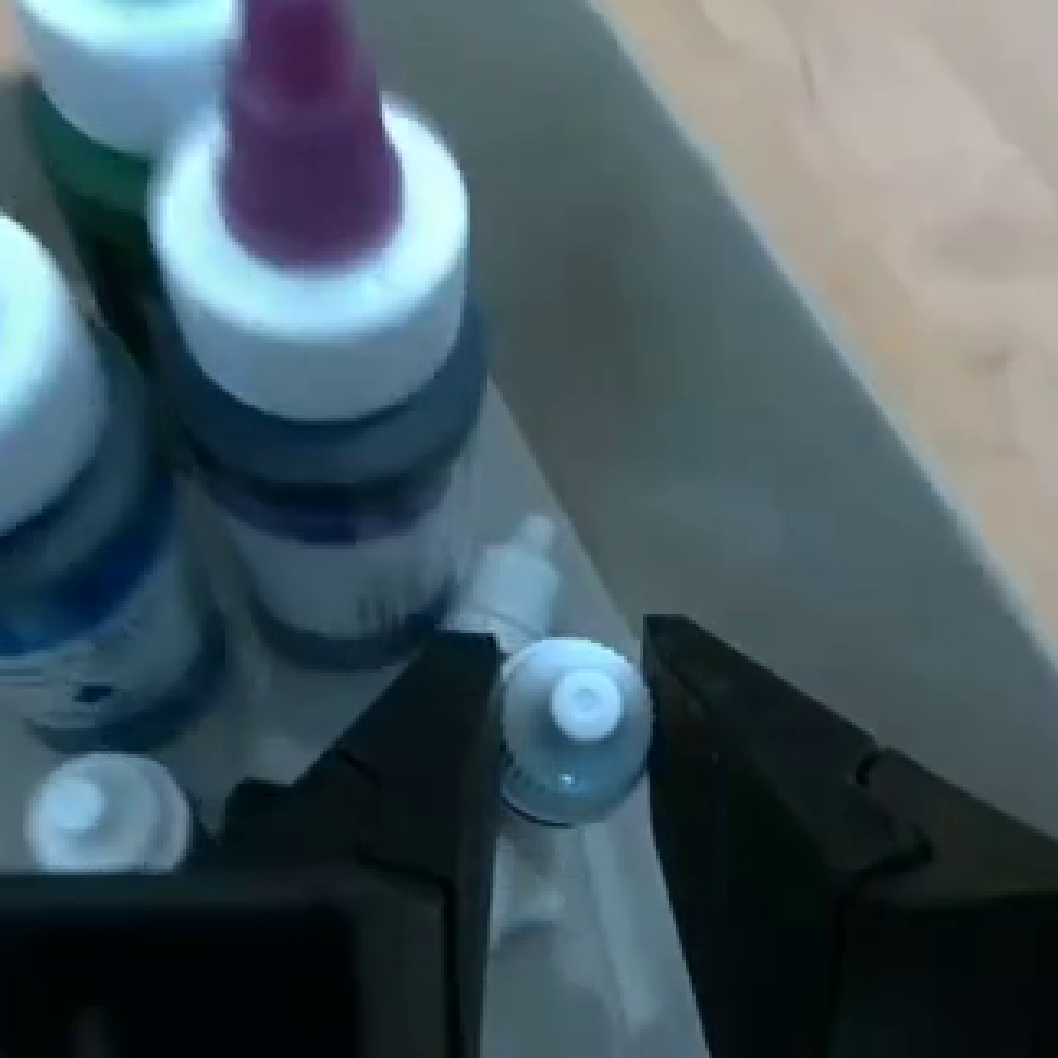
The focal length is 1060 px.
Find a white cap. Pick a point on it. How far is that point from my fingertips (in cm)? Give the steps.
Where the fingertips would meet: at (568, 658), depth ≈ 10.9 cm
White cap: at (109, 817), depth ≈ 12.1 cm
Forward = object depth − fingertip depth = 12.1 − 10.9 = 1.2 cm
Right of the fingertips ≈ -5.1 cm
Down from the fingertips ≈ 2.0 cm
Distance = √(forward² + right² + down²) = √(1.2² + (-5.1)² + 2.0²) = 5.6 cm
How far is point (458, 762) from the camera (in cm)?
7.3
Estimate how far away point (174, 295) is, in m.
0.092
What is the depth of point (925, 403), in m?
0.206
